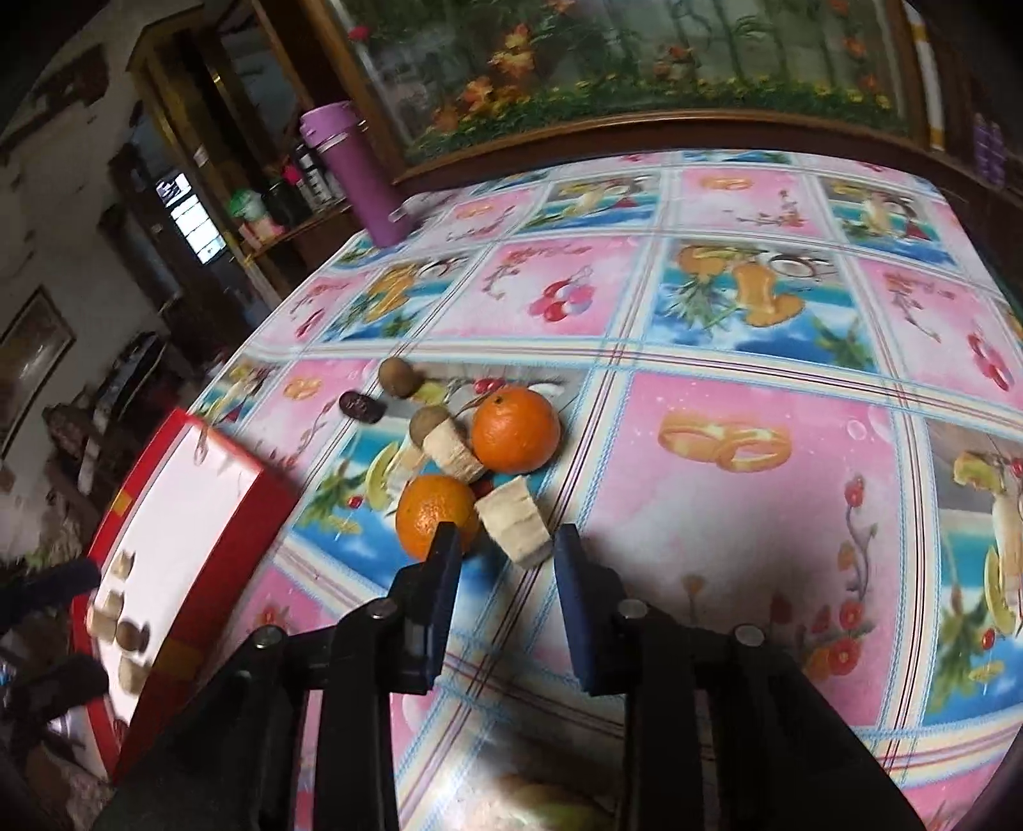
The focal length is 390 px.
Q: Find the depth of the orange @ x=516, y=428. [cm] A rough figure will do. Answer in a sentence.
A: The depth of the orange @ x=516, y=428 is 14 centimetres.
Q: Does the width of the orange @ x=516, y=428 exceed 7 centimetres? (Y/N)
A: N
